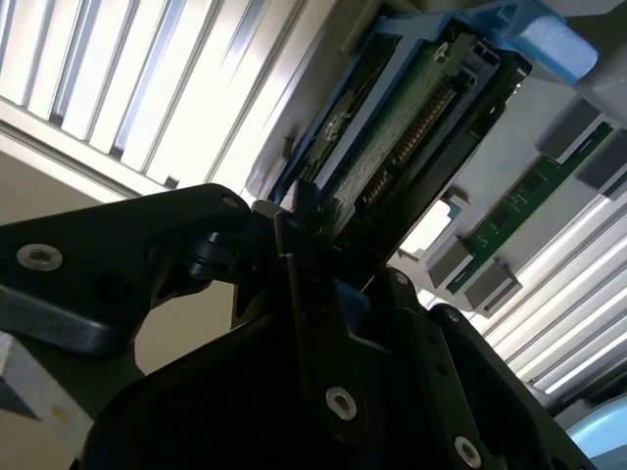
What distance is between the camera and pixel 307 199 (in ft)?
0.497

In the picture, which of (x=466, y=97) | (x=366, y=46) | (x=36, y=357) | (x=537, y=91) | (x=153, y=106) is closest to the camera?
(x=36, y=357)

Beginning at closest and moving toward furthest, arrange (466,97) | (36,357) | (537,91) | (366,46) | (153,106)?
(36,357), (466,97), (366,46), (537,91), (153,106)

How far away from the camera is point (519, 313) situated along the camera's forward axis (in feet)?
1.033

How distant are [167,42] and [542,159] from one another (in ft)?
0.798

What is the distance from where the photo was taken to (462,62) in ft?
0.349

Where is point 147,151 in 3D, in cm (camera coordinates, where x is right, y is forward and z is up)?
(-11.4, 26.8, 5.7)

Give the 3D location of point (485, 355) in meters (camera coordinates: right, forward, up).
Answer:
(0.046, 0.102, -0.032)

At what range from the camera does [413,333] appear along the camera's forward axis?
0.094 meters

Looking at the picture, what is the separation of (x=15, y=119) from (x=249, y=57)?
169 mm

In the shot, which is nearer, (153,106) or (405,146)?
(405,146)

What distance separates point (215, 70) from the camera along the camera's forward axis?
0.239 metres

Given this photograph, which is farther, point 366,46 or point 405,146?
point 366,46

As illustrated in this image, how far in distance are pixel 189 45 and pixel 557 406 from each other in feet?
1.435

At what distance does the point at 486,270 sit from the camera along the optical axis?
278mm

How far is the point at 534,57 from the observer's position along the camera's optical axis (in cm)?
9.9

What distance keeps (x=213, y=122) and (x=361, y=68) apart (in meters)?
0.111

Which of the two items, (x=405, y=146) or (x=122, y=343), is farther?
(x=405, y=146)

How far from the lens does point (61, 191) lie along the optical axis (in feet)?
0.940

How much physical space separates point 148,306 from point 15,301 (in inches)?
0.79

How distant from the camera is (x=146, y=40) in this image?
232 mm

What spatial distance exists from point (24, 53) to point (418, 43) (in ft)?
0.811

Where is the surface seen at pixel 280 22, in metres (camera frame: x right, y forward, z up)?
(-0.018, 0.223, 0.122)
